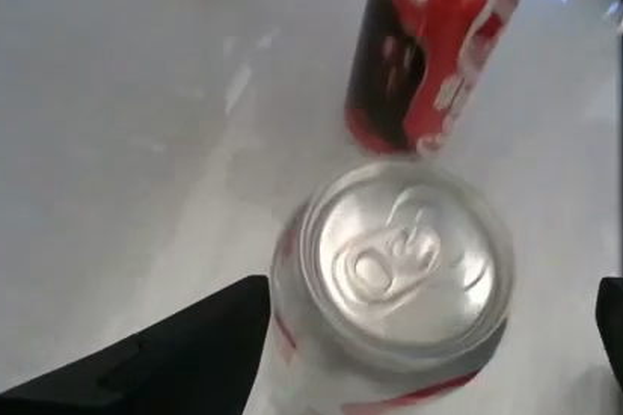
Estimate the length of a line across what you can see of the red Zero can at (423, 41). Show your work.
Actual span ≈ 5.9 cm
Opposite edges: (362, 27), (486, 56)
Span in the image = sqrt((486 - 362)^2 + (56 - 27)^2) = 127 px
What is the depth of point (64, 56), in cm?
27.6
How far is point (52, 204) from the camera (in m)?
0.231
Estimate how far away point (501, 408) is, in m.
0.226
